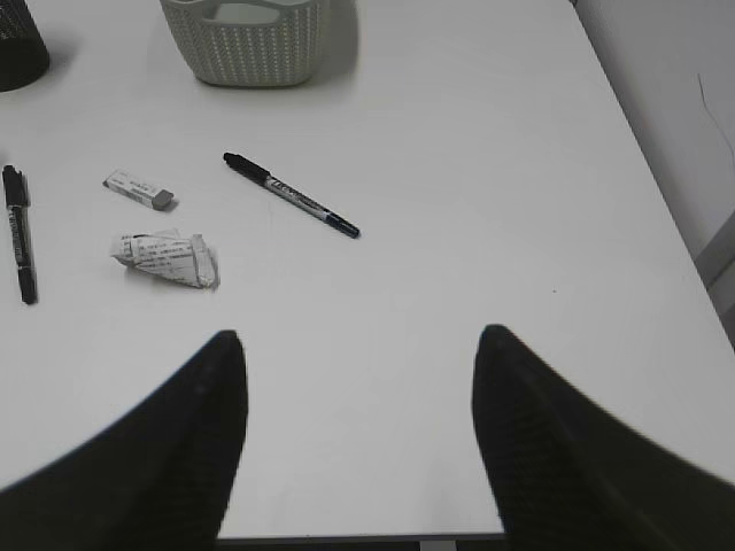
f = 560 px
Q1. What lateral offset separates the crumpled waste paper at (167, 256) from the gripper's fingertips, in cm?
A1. Looks like 13.0 centimetres to the left.

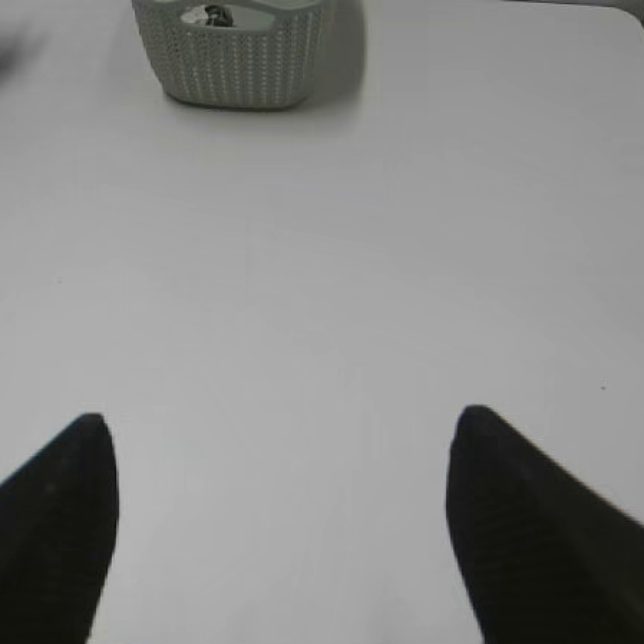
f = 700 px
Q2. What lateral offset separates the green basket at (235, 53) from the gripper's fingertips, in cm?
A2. Looks like 2.8 centimetres to the left.

